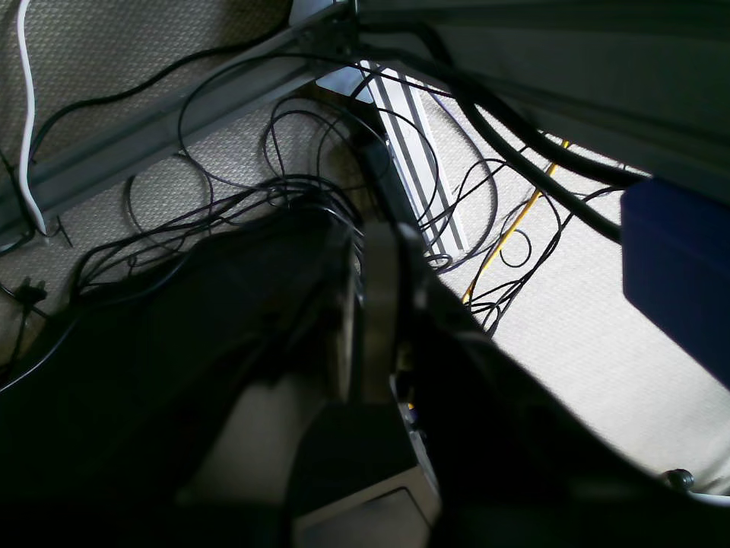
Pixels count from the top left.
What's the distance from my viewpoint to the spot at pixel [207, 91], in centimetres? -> 50.0 cm.
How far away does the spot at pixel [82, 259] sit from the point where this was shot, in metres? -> 0.638 m.
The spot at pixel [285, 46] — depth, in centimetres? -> 48.8 cm.
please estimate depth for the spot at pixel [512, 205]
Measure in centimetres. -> 71.1 cm.
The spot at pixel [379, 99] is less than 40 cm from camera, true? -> No.
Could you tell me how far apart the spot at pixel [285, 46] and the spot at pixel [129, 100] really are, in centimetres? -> 21.9 cm.
